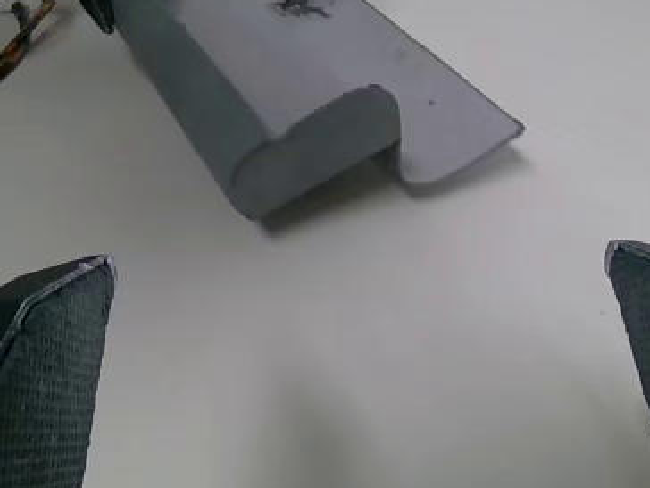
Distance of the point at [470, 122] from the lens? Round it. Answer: around 28 cm
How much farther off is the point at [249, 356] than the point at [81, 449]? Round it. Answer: around 11 cm
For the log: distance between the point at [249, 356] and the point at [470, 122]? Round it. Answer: around 14 cm
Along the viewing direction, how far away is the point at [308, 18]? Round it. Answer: around 33 cm
